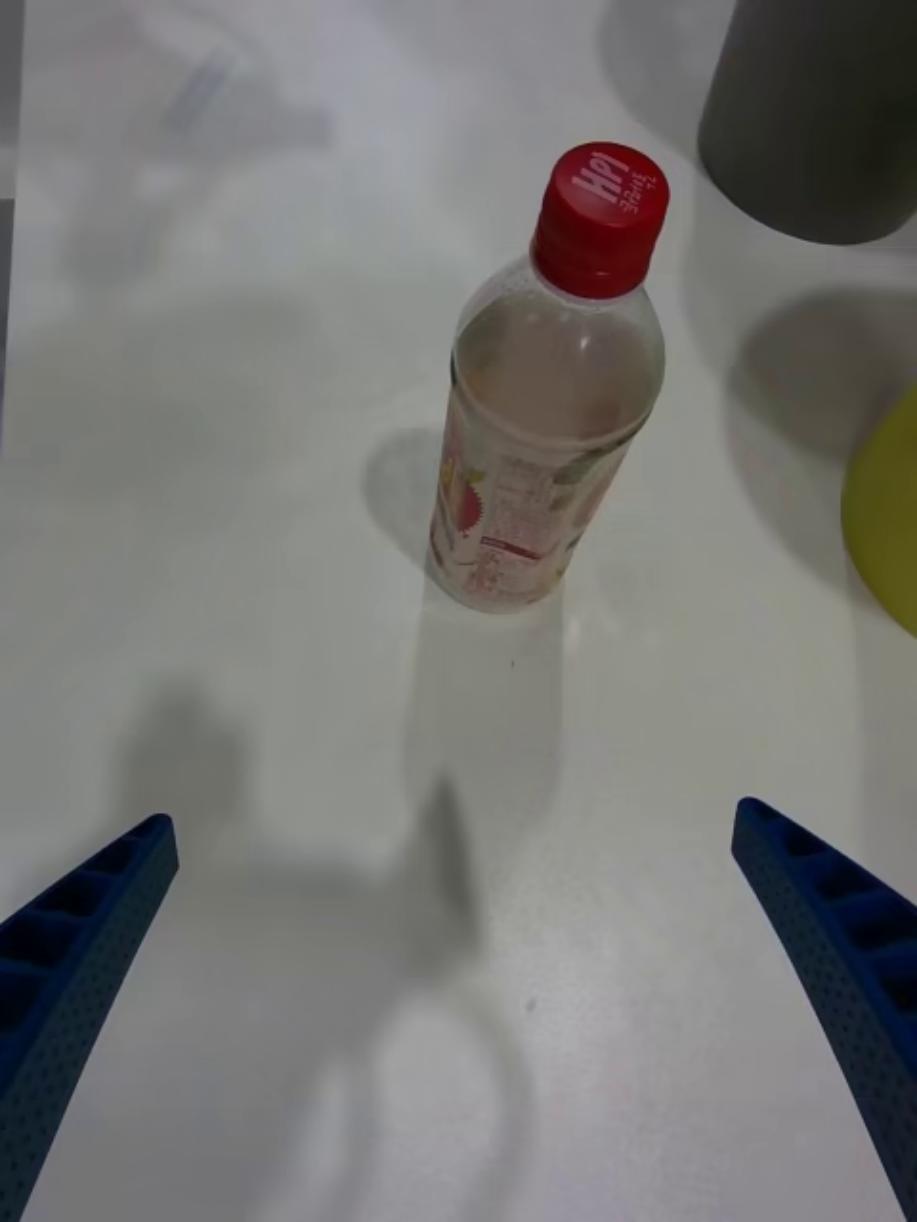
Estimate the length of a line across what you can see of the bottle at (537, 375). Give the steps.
True span ≈ 6.4 cm
Opposite edges: (450, 365), (657, 390)
Apparent span = √((657 − 450)² + (390 − 365)²) = 209 px
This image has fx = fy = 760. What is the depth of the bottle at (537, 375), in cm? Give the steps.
Distance = focal length × true span / apparent span = 760 × 6.4 / 209 = 23.3 cm
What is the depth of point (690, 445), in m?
0.41
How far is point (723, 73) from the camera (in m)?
0.45
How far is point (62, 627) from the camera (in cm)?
33.2
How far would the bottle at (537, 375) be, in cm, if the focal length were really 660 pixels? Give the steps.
Distance = focal length × true span / apparent span = 660 × 6.4 / 209 = 20.2 cm
